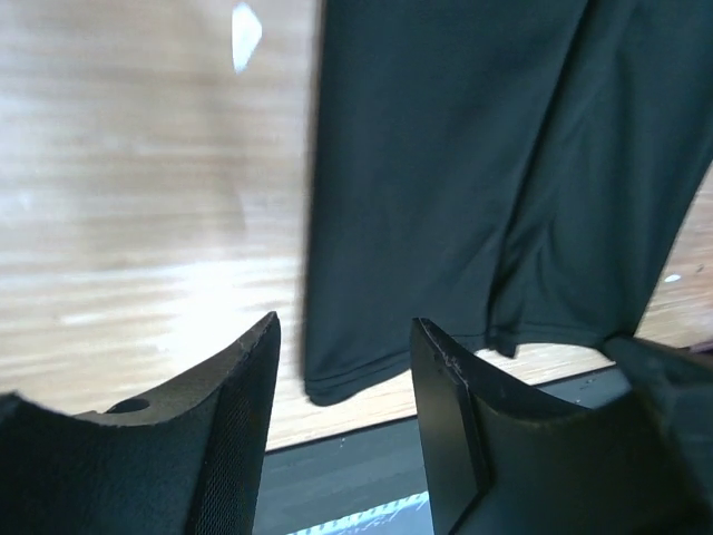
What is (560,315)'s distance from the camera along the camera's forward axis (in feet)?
0.953

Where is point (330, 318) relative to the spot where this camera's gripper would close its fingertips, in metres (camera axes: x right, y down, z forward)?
(-0.010, 0.005, 0.063)

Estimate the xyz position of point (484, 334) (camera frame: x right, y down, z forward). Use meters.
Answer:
(0.079, 0.040, 0.272)

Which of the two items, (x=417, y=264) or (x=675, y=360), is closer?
(x=417, y=264)

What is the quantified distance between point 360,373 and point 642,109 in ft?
0.646

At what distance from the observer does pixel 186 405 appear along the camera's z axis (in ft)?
0.248

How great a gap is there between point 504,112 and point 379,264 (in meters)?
0.084

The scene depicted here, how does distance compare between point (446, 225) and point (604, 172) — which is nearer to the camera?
point (446, 225)

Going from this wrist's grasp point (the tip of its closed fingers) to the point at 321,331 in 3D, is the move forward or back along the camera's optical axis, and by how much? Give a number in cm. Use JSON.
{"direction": "forward", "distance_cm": 6.7}

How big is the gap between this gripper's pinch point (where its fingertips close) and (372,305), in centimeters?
7.0

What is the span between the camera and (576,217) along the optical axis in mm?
243

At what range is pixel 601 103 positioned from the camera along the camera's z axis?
20.0cm

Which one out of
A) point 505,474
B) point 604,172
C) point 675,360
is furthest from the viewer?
point 675,360

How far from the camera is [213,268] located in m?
0.175

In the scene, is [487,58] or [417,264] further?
[417,264]

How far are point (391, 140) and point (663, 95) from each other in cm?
14.6

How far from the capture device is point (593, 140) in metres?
0.213

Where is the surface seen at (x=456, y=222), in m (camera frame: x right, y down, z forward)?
(0.046, -0.022, 0.206)

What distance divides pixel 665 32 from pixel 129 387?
0.928 feet

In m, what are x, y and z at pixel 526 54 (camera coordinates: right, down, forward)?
(0.066, -0.084, 0.169)

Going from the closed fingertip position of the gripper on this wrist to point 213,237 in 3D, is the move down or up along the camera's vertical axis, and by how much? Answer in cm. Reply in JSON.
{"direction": "up", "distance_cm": 3.0}

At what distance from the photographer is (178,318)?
7.18 inches

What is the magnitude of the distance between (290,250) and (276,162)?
0.039 metres

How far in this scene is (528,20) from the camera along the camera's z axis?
161mm

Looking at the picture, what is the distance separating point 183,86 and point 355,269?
10.2 centimetres

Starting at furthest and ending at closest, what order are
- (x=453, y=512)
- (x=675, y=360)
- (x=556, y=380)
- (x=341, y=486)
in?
(x=556, y=380) > (x=341, y=486) > (x=675, y=360) > (x=453, y=512)

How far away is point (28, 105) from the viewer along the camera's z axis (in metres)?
0.122
